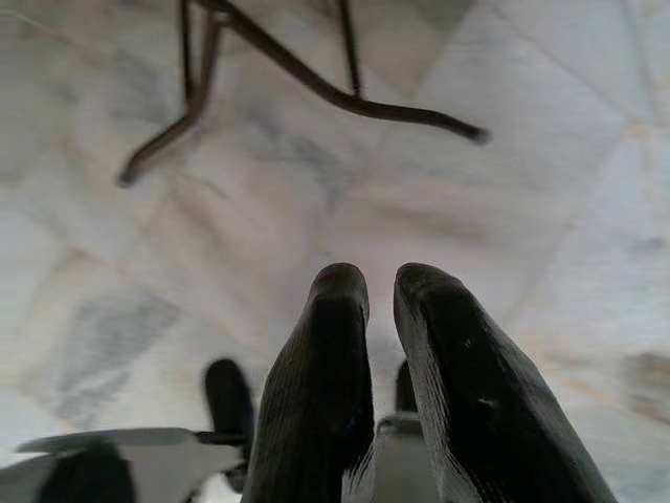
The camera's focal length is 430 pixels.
Pixel [544, 348] lies at roughly sixty-three centimetres from the camera.
Along the camera's viewing axis, pixel [412, 204] is sixty-nine centimetres out.
The z-distance from the camera to pixel [187, 233] is seventy-four centimetres.
The camera is separated from pixel [242, 234] by seventy-two centimetres.
Looking at pixel [237, 155] and pixel [645, 329], the one further back is pixel [237, 155].
